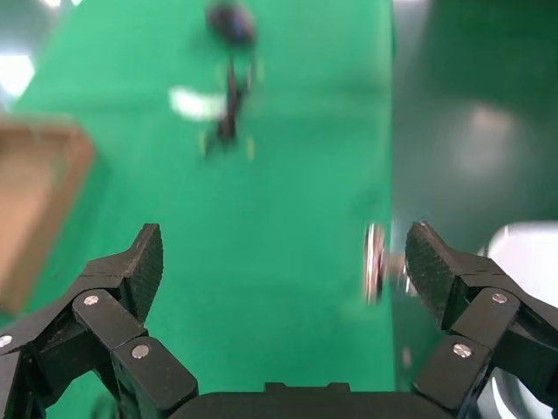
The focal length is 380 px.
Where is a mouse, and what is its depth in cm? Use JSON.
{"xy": [231, 22], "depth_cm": 58.5}
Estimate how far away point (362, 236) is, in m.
0.421
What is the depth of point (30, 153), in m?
0.532
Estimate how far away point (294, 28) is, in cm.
60.4
